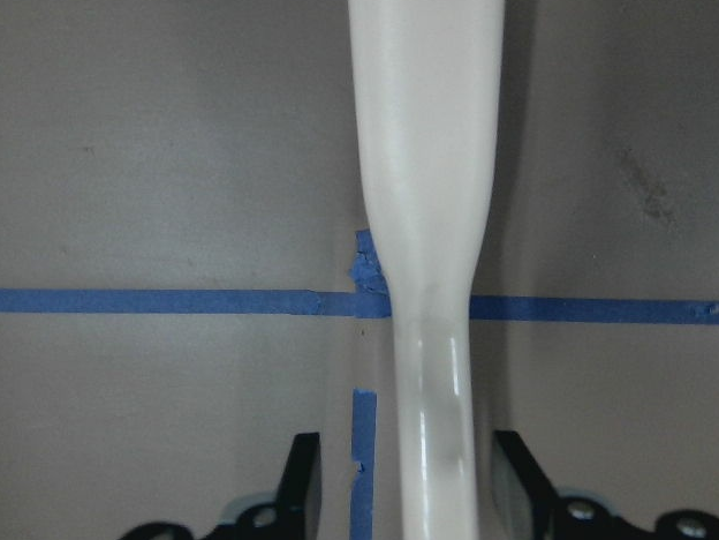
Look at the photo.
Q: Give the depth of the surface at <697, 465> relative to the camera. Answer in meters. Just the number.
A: 0.229
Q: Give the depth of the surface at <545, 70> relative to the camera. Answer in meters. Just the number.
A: 0.192
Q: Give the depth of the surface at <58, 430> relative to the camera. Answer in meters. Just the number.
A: 0.231
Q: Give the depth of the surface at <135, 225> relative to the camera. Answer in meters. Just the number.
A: 0.209
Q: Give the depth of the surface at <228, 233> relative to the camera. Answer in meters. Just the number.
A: 0.209
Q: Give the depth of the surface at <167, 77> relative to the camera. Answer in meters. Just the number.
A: 0.195
